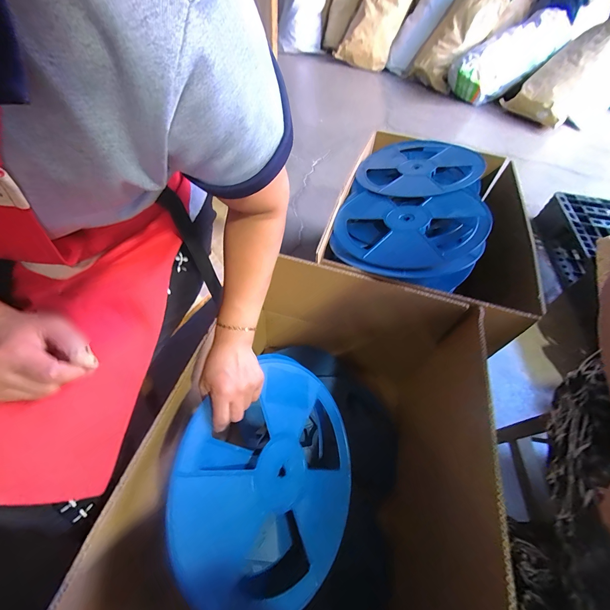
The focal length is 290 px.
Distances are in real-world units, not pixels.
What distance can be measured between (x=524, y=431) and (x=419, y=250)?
51.8cm

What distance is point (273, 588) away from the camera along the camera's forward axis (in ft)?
1.20

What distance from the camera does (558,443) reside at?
18.63 inches

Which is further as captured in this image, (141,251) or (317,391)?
(317,391)

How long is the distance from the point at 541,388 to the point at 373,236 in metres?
0.75

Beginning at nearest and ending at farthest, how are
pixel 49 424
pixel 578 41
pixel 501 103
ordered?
pixel 49 424 < pixel 578 41 < pixel 501 103

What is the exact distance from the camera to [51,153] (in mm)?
166

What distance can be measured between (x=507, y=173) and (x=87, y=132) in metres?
1.09

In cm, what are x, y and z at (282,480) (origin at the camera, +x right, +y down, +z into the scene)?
(-3.3, 25.6, 42.8)

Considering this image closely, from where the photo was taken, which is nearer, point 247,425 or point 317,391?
point 317,391

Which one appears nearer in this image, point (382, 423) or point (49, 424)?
point (49, 424)

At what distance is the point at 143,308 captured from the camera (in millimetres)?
360

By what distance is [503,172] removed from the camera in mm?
916

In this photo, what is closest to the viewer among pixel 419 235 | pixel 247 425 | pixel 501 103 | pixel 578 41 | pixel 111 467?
pixel 111 467

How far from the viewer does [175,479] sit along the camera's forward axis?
1.084ft

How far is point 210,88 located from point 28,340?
0.920 ft

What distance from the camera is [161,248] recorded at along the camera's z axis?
39.0 cm

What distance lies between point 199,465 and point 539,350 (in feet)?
3.68

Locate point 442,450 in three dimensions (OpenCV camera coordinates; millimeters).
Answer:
(312, 329, 664)

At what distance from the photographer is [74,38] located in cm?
13.0

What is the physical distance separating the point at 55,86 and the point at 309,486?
0.52 metres

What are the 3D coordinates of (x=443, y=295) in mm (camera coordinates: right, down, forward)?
(264, -18, 557)

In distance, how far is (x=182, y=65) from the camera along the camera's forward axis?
0.473ft
